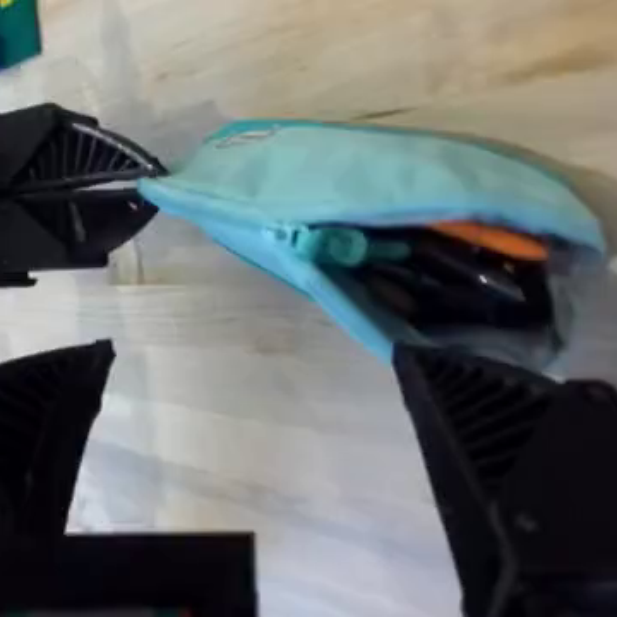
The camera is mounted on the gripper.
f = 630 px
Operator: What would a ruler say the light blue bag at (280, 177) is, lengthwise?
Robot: around 0.195 m
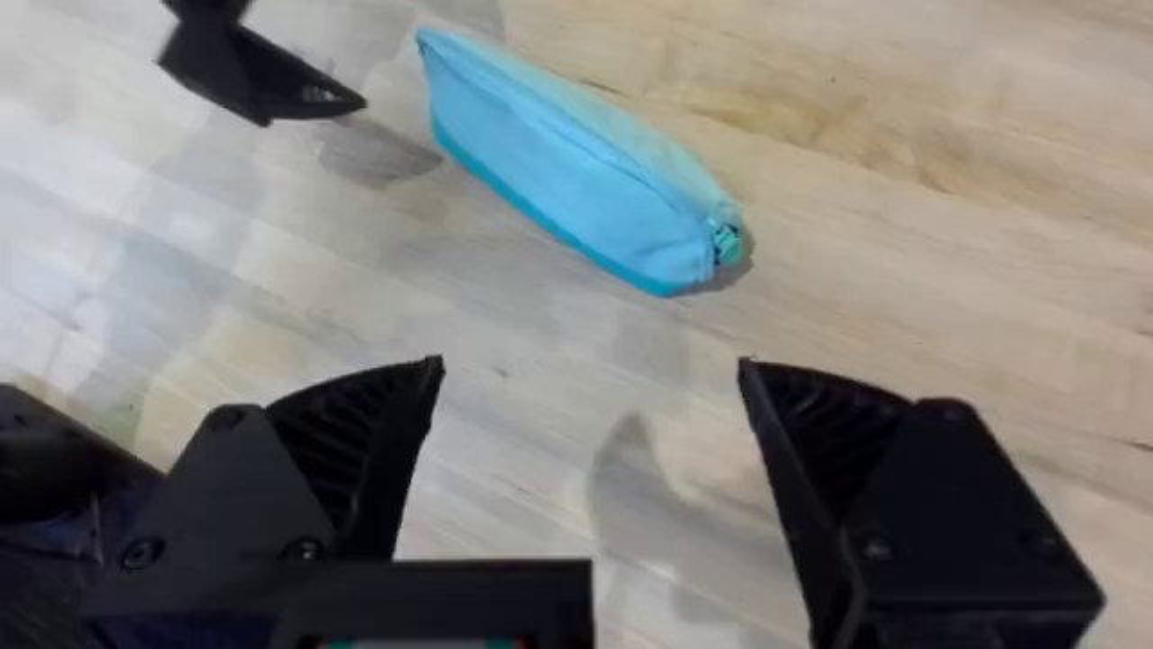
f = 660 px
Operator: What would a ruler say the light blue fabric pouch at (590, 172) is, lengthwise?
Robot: around 0.234 m
